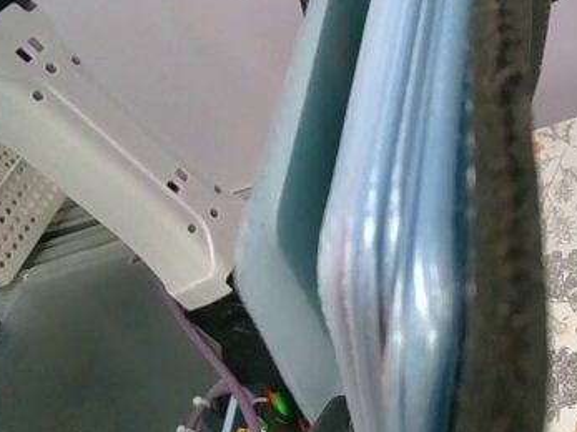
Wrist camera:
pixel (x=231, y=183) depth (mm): 835
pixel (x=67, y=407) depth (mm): 696
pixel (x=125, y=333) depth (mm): 741
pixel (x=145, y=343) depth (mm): 712
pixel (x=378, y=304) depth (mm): 66
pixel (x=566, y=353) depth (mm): 473
